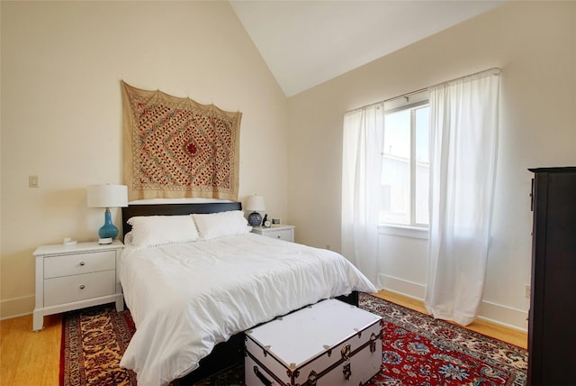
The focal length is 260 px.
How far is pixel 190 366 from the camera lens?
1.22 meters

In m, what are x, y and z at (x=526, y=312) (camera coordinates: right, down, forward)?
(1.95, 0.98, 2.13)

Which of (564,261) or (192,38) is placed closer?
(564,261)

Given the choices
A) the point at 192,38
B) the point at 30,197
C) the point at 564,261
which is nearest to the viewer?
the point at 564,261

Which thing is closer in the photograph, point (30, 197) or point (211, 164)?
point (30, 197)

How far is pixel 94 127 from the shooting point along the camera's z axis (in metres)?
2.79

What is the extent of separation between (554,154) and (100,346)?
3.72 metres

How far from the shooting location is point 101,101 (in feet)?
9.25

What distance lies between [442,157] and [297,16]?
7.92 ft

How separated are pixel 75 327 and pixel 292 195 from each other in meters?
3.09

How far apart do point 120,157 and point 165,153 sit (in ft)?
1.54

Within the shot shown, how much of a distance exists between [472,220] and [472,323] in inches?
35.8

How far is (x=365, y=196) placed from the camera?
10.5 feet

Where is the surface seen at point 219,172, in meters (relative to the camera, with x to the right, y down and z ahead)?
(-0.96, -0.28, 3.63)

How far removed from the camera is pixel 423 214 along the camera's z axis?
2879 millimetres

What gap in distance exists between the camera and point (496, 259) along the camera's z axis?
229cm

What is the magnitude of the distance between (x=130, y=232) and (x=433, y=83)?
11.6 feet

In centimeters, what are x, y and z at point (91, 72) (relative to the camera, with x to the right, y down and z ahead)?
(-208, -127, 276)

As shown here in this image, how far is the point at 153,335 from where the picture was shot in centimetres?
135

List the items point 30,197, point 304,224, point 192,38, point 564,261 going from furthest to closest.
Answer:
point 304,224, point 192,38, point 30,197, point 564,261

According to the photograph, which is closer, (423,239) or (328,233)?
(423,239)

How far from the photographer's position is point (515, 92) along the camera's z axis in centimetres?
218

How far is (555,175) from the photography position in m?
0.99
